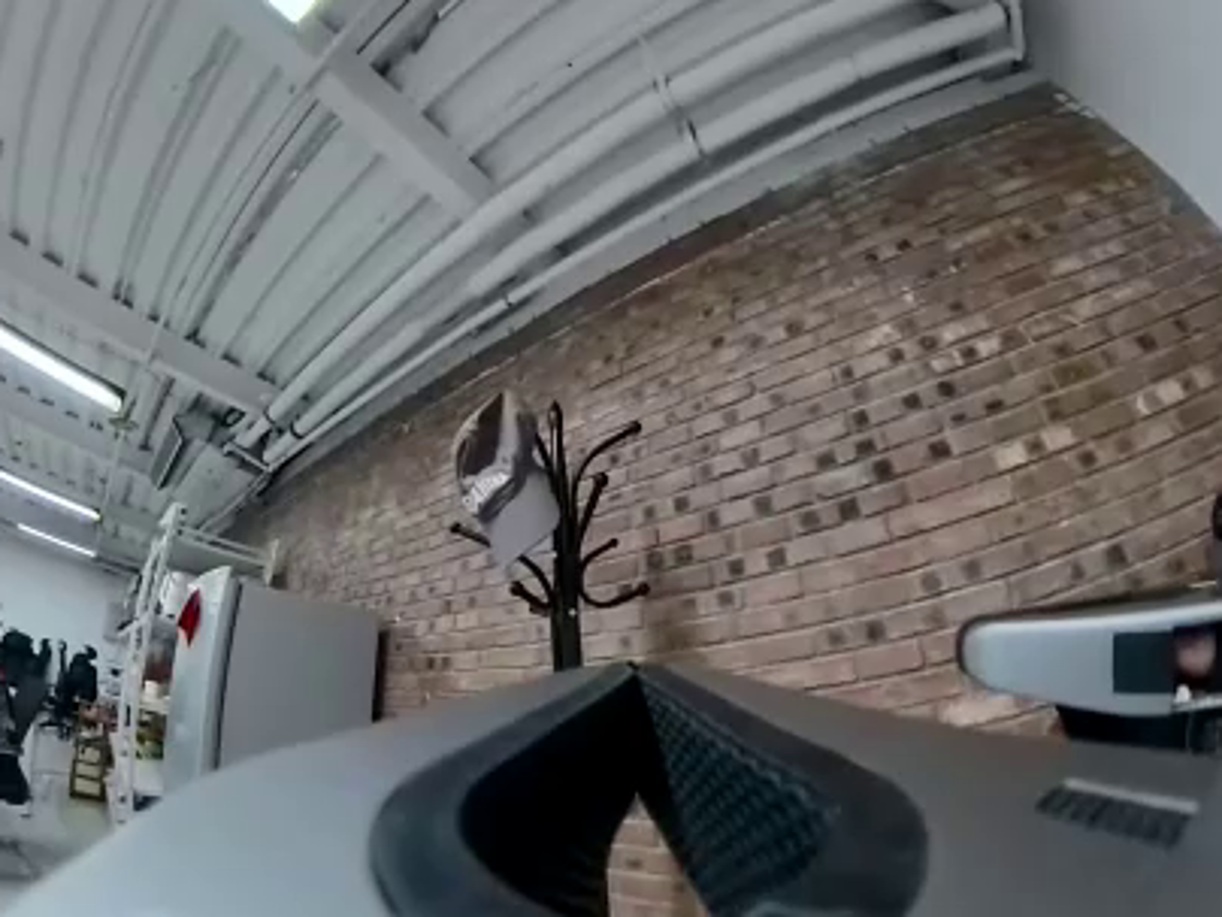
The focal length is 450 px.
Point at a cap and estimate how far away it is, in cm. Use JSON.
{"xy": [503, 485], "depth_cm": 63.5}
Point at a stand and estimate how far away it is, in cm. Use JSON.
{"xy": [558, 600], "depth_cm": 73.0}
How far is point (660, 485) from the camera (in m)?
1.131
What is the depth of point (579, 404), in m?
1.403
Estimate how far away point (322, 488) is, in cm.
223.9
